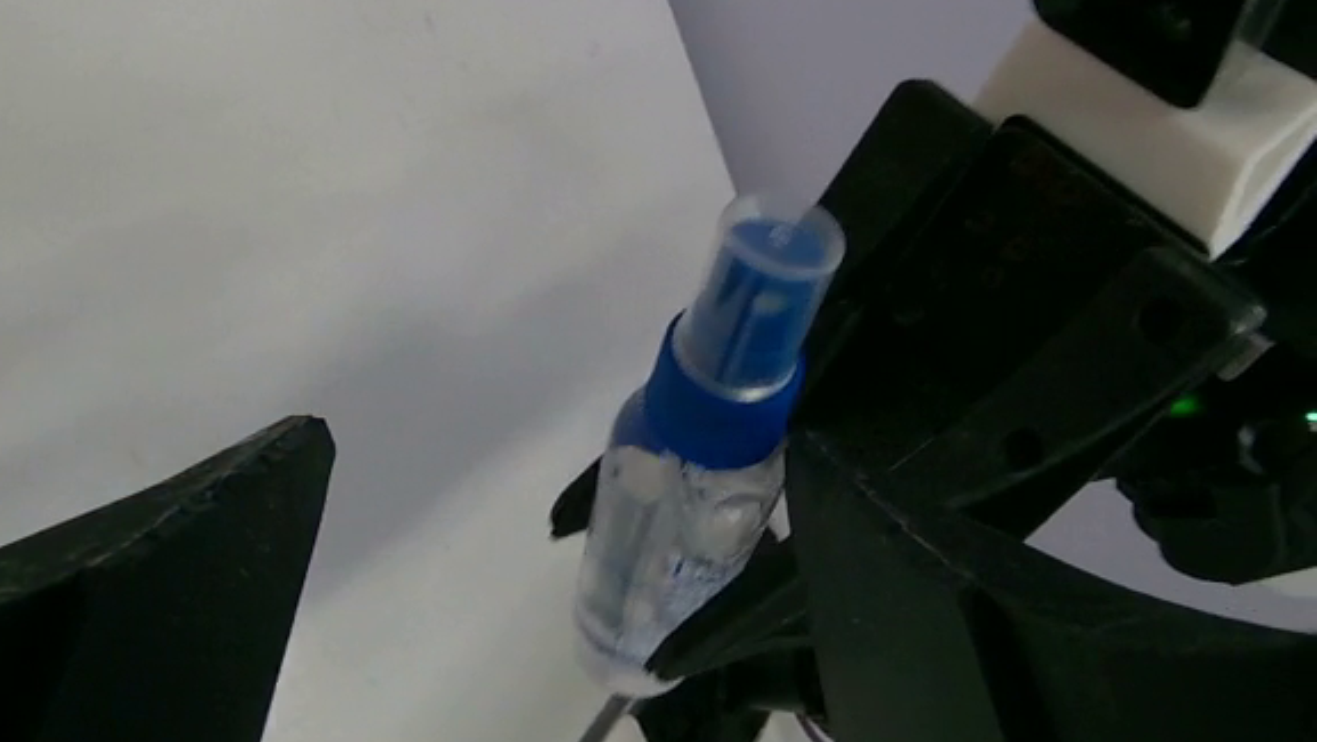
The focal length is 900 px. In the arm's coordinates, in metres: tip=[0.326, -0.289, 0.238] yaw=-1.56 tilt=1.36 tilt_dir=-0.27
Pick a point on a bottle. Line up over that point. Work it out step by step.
Bottle: at (690, 478)
Spot straight below the gripper: (550, 443)
Gap right in the picture ≈ 0.007 m
Gap up in the picture ≈ -0.007 m
Picture right, in the arm's axes = (cos(yaw), sin(yaw)) = (cos(-1.56), sin(-1.56)) = (0.011, -1.000)
Picture up, in the arm's axes = (-sin(yaw), cos(yaw)) = (1.000, 0.011)
Move = gap right * picture right + gap up * picture up = 0.007 * (0.011, -1.000) + (-0.007) * (1.000, 0.011) = (-0.007, -0.007) m
Goal = tip + move = (0.326, -0.289) + (-0.007, -0.007) = (0.319, -0.296) m
Distance to move = sqrt((-0.007)^2 + (-0.007)^2) = 0.010 m
Lined up before the move (within 0.02 m)? 0.010 < 0.02, so yes
